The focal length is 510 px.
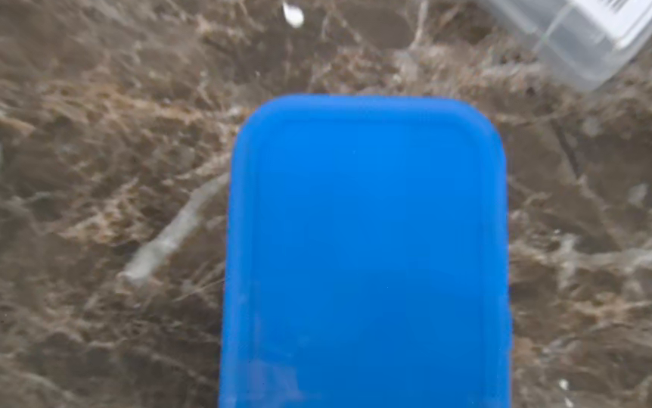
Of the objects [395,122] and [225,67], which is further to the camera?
[225,67]

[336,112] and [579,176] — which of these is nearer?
[336,112]

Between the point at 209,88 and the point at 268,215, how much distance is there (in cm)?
5.9

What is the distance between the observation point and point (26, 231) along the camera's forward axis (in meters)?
0.124

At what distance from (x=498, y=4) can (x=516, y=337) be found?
7.9cm

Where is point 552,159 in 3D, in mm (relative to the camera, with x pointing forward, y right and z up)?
(130, 59, 11)

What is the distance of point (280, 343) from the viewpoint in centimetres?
8.1

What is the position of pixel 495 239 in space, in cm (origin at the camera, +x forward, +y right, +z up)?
(8.3, 2.8, -0.6)

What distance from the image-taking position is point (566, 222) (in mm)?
126

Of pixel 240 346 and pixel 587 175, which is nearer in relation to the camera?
pixel 240 346

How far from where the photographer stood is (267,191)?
0.087 meters

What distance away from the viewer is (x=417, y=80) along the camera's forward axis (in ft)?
0.443

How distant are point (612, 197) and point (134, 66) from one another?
12.7 cm

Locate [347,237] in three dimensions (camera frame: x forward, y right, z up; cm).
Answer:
(8.4, 0.4, -0.5)

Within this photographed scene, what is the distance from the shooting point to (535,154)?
13.1 centimetres

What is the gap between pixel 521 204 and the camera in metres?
0.127

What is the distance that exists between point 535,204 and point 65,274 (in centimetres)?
11.6

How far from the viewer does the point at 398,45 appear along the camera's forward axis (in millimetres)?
137

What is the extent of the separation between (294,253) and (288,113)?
0.023 meters

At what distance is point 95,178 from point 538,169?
0.111m

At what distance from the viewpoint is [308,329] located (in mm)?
81
